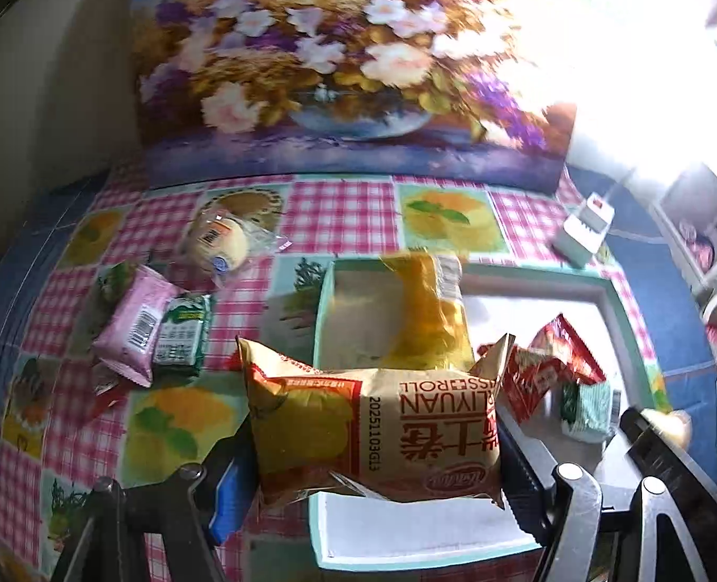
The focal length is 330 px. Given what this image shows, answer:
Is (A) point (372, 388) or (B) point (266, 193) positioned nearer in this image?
(A) point (372, 388)

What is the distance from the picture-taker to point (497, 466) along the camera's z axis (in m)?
0.08

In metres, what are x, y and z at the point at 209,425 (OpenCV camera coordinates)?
(-0.118, 0.101, 0.217)

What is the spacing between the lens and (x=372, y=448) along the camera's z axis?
7.8 centimetres

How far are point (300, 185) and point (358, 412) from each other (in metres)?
0.35

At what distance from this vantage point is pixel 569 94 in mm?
297

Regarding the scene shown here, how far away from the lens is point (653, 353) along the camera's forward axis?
0.25m

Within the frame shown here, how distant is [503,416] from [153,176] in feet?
1.66

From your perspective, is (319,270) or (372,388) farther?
(319,270)

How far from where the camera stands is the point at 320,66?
1.013ft

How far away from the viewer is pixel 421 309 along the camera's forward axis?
21.9 centimetres

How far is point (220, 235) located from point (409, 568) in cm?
29.9

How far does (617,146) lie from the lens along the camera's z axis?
0.41 metres

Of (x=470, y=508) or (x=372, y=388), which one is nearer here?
(x=372, y=388)

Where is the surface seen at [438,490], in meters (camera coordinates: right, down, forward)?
(0.023, 0.057, 0.078)

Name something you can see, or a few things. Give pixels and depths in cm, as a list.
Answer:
- orange-and-cream roll snack packet [373,429]: 7.9 cm
- yellow bag [426,318]: 21.6 cm
- wrapped round bun [220,244]: 27.3 cm
- green packet [589,413]: 18.9 cm
- flower painting [346,65]: 30.8 cm
- pink packet [135,323]: 21.9 cm

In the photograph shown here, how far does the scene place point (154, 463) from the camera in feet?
0.64

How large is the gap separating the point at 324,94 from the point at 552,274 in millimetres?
319
